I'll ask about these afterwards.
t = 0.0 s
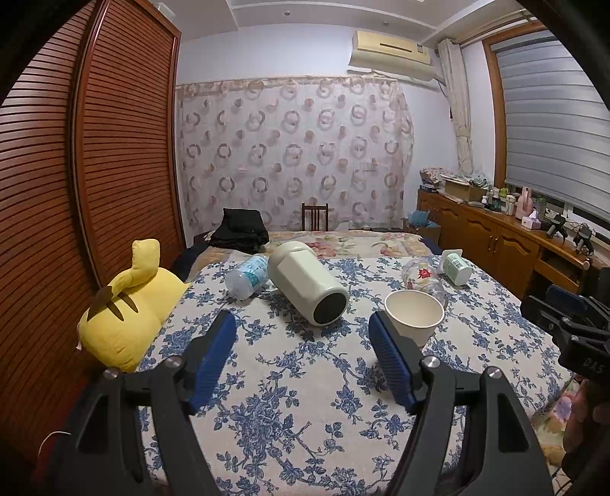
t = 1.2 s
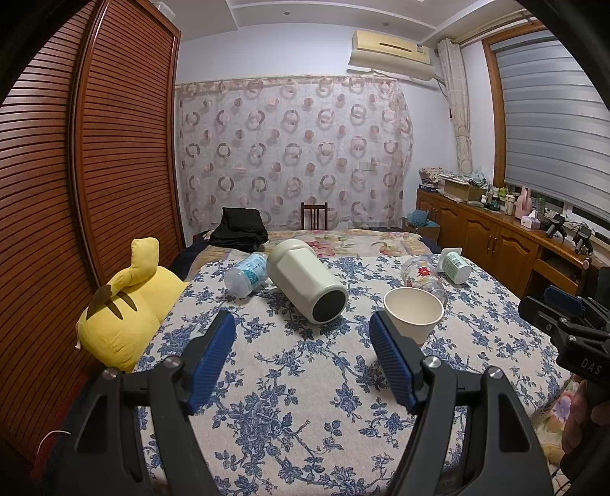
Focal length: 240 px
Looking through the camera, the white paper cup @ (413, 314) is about 25 centimeters away.
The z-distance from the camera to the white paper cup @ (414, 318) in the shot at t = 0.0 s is 25 centimeters.
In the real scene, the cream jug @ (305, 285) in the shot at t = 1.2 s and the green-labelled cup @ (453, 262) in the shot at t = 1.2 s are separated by 33 centimeters, point to point.
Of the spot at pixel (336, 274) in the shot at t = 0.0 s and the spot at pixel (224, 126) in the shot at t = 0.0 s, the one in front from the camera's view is the spot at pixel (336, 274) in the shot at t = 0.0 s.
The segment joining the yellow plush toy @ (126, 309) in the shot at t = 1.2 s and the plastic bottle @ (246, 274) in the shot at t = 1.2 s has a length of 40 centimeters.
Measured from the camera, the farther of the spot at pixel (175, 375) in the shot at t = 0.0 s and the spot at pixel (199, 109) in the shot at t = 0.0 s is the spot at pixel (199, 109) in the shot at t = 0.0 s.
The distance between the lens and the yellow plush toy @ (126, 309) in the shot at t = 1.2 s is 48 centimeters.
